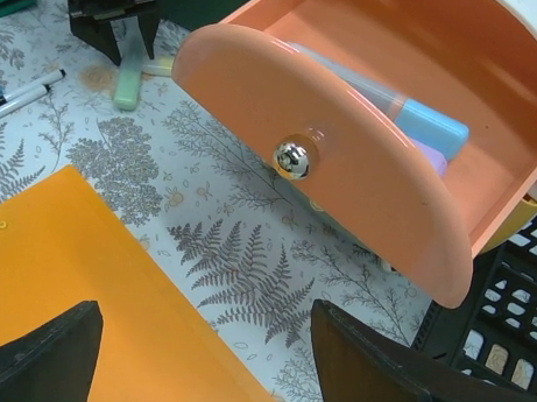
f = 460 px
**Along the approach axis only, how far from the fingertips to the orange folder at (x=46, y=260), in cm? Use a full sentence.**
Looking down the gripper's axis, the fingertips are behind the orange folder at (x=46, y=260) by 17.7cm.

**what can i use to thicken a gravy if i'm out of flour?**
cornstarch mixed with cold water

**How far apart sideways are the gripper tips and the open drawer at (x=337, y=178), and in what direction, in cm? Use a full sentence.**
The lateral shift required before the jaws line up with the open drawer at (x=337, y=178) is 6.5cm to the right.

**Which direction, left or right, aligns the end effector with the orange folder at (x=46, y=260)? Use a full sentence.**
In this image, the orange folder at (x=46, y=260) sits on the gripper's left.

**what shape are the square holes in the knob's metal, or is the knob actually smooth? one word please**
smooth

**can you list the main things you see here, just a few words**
open drawer, orange folder, pens, black basket, patterned tablecloth

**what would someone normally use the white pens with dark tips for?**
they're normally used for writing or drawing.

